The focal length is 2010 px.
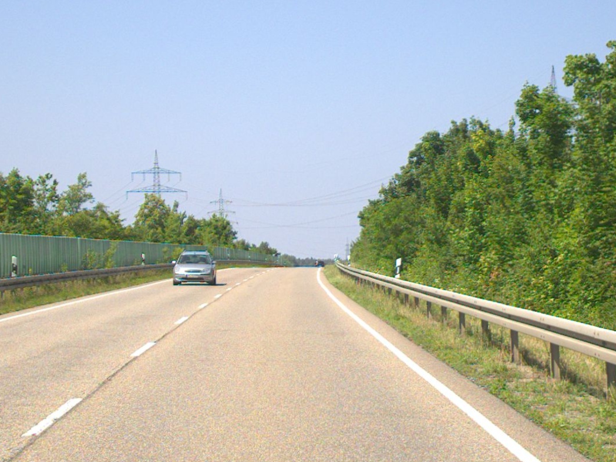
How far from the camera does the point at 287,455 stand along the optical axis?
579 inches

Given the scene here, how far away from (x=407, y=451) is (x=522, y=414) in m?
3.75

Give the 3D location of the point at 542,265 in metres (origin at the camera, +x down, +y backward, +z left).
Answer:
(0.94, -55.34, -6.45)

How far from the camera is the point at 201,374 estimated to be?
23707 millimetres

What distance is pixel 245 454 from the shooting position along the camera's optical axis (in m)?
14.7

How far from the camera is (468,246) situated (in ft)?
262

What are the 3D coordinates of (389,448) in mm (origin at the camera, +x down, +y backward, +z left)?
(1654, -15359, -618)

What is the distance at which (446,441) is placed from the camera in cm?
1597

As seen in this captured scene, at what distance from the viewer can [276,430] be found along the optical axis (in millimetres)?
16736

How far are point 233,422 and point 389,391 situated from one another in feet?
14.0

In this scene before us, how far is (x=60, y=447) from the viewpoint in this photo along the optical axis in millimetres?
15129

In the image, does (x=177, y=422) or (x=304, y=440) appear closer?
(x=304, y=440)

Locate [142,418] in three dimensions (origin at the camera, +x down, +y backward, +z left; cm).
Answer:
(164, -1770, 145)

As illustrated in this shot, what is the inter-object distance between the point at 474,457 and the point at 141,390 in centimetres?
692

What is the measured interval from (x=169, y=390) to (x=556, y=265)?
3149 centimetres

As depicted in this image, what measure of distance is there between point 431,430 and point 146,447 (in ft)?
9.26

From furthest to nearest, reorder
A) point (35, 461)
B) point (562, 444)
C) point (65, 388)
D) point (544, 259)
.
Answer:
point (544, 259) → point (65, 388) → point (562, 444) → point (35, 461)

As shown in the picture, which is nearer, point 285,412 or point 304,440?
point 304,440

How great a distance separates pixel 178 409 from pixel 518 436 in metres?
3.72

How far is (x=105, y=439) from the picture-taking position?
15.8 metres

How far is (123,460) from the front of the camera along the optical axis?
46.8ft

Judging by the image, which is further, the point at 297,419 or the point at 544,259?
the point at 544,259

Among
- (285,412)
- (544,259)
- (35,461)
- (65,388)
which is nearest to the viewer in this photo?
(35,461)
